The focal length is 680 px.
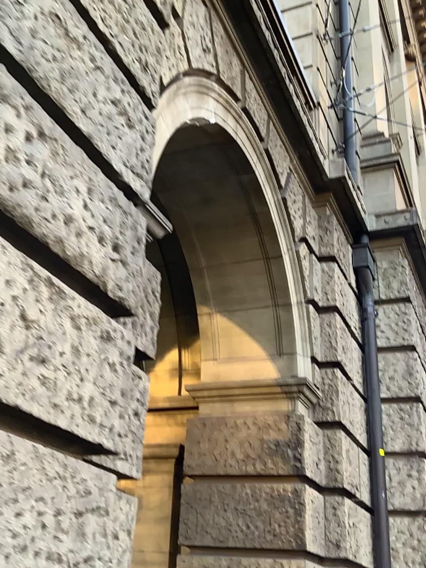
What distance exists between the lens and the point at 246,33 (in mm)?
4852

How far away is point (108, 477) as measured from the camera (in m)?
2.39

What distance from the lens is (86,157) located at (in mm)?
2397

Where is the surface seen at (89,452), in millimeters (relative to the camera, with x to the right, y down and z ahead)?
(-432, 588, 2387)

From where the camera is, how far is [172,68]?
3.67 metres

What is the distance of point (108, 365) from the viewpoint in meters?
2.43

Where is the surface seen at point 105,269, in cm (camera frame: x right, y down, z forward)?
(-38, -5, 242)

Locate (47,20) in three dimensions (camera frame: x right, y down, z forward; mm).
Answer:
(-561, -898, 2256)

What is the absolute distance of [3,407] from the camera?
190 centimetres

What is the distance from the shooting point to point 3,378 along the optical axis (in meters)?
1.85

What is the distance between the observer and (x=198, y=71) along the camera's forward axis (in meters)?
4.18

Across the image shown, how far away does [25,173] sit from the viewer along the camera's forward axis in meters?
2.01
